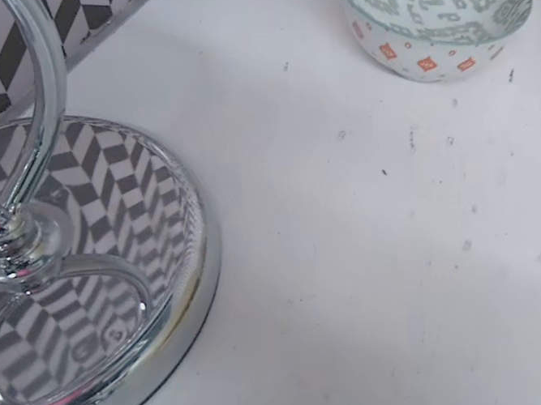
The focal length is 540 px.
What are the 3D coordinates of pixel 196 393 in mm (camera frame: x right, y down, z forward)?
(-27, 70, 241)

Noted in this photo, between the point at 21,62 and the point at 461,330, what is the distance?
33.9cm

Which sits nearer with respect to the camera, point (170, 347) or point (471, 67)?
point (170, 347)

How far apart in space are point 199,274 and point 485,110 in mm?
201

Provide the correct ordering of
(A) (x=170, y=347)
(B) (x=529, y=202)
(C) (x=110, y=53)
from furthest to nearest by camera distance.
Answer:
1. (C) (x=110, y=53)
2. (B) (x=529, y=202)
3. (A) (x=170, y=347)

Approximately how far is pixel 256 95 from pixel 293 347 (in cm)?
14.7

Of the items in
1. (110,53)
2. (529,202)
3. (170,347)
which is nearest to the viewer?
(170,347)

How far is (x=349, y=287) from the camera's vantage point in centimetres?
26.5

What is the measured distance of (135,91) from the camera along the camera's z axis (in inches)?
13.10

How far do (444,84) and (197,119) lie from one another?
0.159 metres

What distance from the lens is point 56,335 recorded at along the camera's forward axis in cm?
24.8

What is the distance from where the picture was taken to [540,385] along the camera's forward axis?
23.7 centimetres

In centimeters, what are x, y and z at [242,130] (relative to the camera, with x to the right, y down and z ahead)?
(-1.4, -4.0, 31.9)

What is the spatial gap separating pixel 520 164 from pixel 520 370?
11.8 cm

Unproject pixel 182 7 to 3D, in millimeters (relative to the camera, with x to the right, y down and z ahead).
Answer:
(-59, -126, 376)

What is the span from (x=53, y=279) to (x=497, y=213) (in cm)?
21.8

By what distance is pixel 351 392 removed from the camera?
0.239 m

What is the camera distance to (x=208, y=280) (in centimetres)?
26.1

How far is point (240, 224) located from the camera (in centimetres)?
28.5

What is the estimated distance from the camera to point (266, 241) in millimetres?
279

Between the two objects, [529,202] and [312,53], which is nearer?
[529,202]

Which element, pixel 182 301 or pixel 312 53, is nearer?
pixel 182 301

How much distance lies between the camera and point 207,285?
0.852 ft
